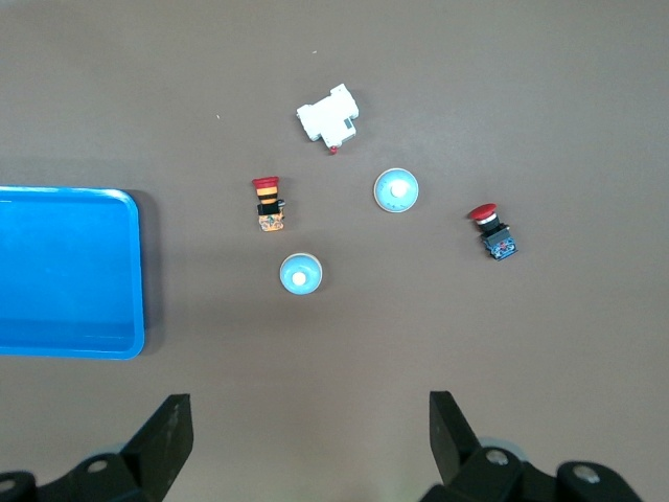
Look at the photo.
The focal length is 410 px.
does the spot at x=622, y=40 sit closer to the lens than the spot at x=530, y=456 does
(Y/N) Y
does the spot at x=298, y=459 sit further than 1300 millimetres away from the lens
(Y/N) N
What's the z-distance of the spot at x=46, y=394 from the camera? 673 millimetres
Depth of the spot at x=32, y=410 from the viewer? 679 millimetres
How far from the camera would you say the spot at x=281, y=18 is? 566 millimetres
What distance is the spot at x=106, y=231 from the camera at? 622 millimetres
